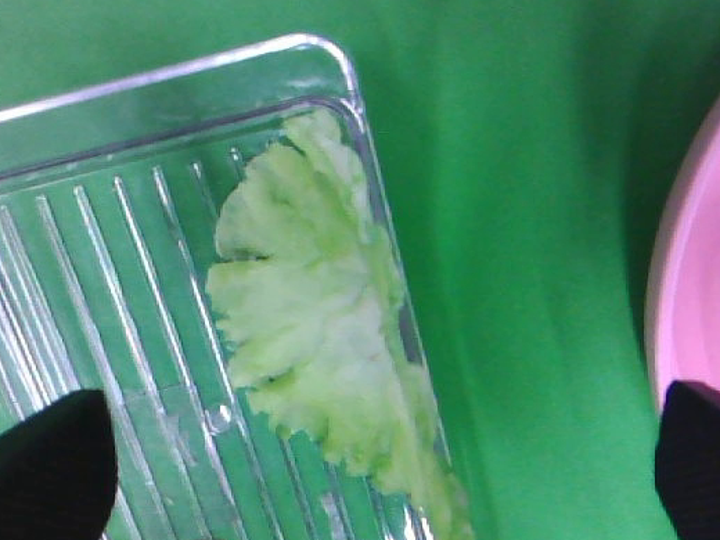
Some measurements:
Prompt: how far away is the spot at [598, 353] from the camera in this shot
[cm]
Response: 19.7cm.

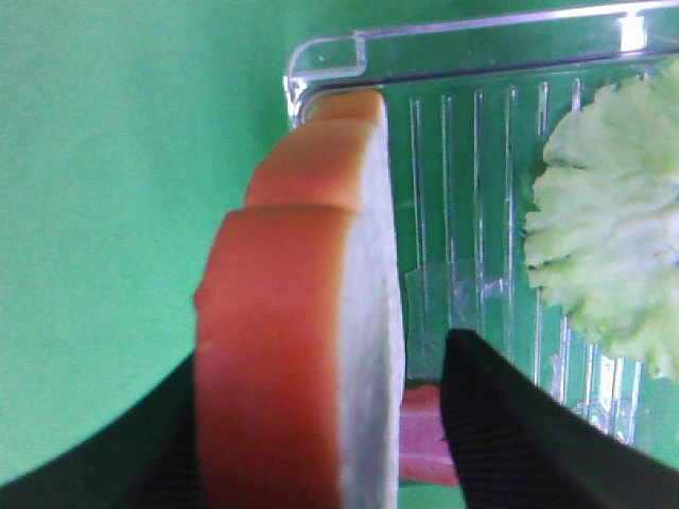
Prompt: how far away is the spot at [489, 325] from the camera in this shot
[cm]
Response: 21.1cm.

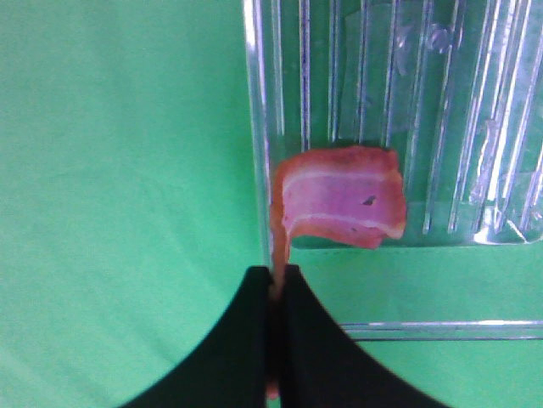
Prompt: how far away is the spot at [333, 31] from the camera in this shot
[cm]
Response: 15.5cm.

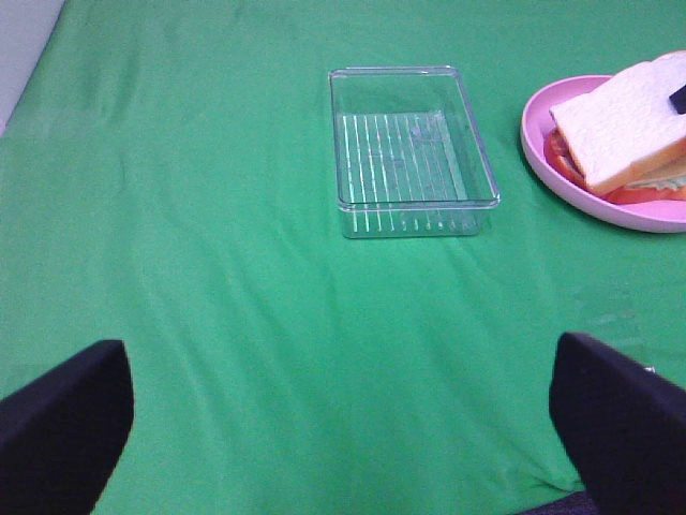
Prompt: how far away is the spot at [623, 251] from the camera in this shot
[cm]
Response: 46.2cm.

